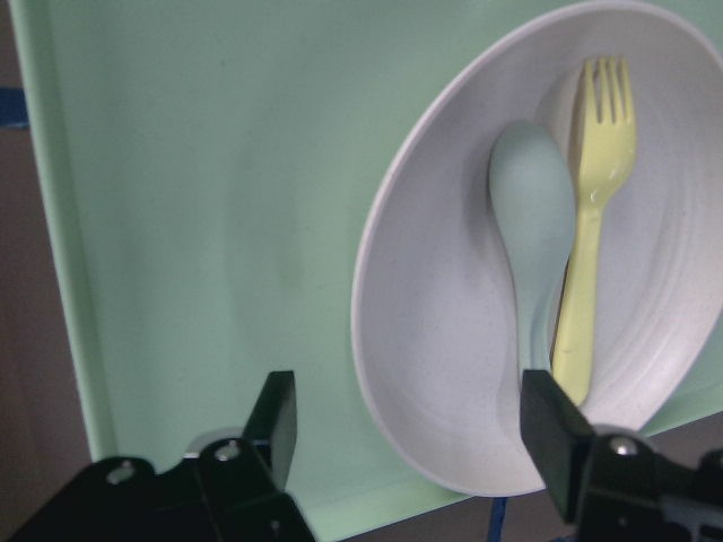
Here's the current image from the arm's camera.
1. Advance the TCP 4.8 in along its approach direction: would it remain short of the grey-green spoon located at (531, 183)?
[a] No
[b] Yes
a
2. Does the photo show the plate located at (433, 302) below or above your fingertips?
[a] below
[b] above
b
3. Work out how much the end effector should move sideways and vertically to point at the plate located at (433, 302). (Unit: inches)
0.5 in to the right; 0.5 in up
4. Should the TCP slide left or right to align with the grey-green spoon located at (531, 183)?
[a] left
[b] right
b
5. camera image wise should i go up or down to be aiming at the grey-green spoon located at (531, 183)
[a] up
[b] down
a
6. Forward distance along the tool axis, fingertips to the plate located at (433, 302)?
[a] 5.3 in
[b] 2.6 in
b
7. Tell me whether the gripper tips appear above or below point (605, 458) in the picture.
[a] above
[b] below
a
